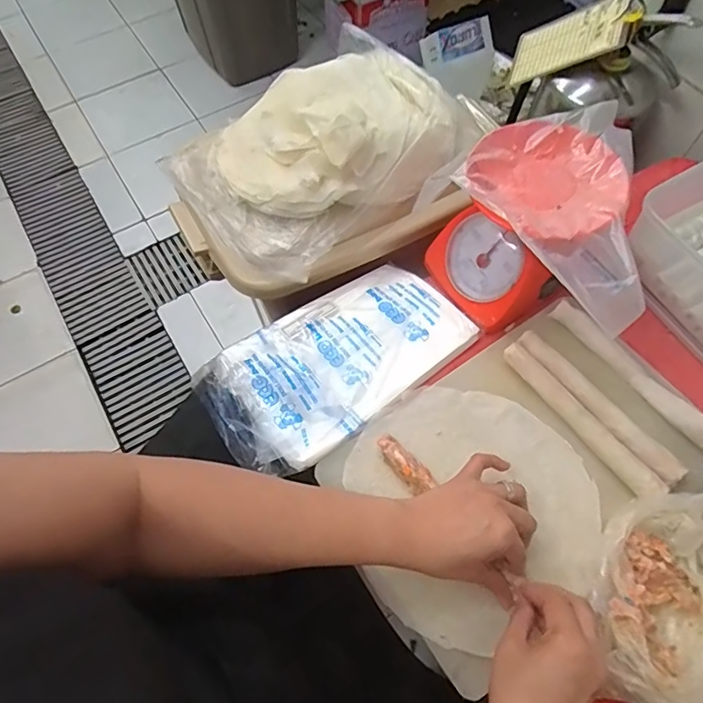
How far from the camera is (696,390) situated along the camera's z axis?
23.26 inches

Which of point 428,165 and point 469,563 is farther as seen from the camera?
point 428,165

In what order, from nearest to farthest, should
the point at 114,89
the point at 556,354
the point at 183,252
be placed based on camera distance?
1. the point at 556,354
2. the point at 183,252
3. the point at 114,89

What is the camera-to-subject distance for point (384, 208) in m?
0.682

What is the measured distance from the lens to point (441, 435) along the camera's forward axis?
560mm

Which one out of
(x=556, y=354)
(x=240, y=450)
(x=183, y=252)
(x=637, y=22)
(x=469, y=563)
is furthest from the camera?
(x=183, y=252)

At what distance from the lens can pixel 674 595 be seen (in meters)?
0.466

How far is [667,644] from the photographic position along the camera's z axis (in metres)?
0.459

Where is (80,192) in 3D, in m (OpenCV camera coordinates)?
(-0.865, -0.506, 1.603)

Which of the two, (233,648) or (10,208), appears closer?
(233,648)

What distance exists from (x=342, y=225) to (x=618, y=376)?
382 mm

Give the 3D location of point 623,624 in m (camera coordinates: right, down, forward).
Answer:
(0.229, 0.229, 0.423)

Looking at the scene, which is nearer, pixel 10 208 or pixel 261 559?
pixel 261 559

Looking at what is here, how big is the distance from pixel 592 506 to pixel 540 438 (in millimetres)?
84

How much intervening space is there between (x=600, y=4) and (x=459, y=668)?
88.3 cm

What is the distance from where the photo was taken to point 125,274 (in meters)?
1.427

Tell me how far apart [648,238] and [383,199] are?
34.5 cm

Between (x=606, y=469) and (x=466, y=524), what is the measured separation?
0.201 metres

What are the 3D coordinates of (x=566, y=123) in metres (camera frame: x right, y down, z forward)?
(0.246, -0.261, 0.575)

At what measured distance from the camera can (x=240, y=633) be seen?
417 mm

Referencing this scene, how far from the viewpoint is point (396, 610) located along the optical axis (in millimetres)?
476

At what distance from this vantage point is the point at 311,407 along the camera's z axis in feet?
1.857

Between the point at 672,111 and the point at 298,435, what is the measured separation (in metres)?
0.744
